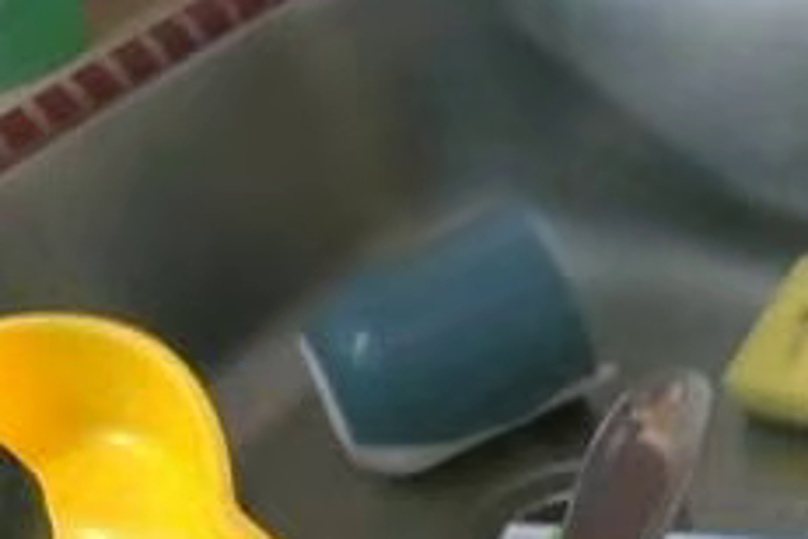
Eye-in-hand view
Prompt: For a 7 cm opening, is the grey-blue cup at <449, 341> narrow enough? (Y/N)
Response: N.

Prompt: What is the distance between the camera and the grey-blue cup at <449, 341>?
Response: The grey-blue cup at <449, 341> sits about 499 mm away.

